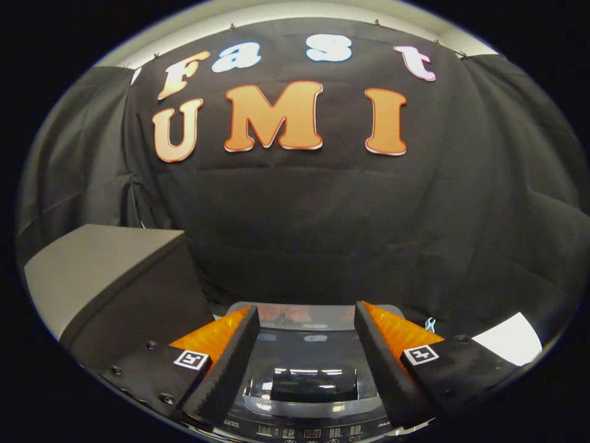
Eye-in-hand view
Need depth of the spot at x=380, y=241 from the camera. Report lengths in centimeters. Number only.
79.0

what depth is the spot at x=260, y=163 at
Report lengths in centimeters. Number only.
74.3

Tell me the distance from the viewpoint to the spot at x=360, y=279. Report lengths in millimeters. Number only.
879

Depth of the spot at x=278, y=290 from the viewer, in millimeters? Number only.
988

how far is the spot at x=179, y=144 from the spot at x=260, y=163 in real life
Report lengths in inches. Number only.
17.1

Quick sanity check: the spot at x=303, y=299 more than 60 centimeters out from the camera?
Yes

